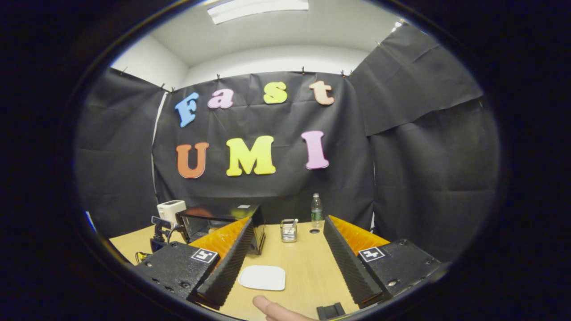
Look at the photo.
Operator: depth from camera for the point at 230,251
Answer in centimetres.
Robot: Depth: 8.2 centimetres.
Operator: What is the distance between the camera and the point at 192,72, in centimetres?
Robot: That's 137.1 centimetres.
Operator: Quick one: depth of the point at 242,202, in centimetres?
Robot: Approximately 95.2 centimetres.
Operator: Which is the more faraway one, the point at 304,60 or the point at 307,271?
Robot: The point at 304,60, I'd say.
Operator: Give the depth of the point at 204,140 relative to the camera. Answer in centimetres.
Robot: Somewhere near 101.3 centimetres.
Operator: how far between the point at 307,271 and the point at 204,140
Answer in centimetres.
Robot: Close to 116.7 centimetres.
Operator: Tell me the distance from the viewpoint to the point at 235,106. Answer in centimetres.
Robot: I'd estimate 108.2 centimetres.
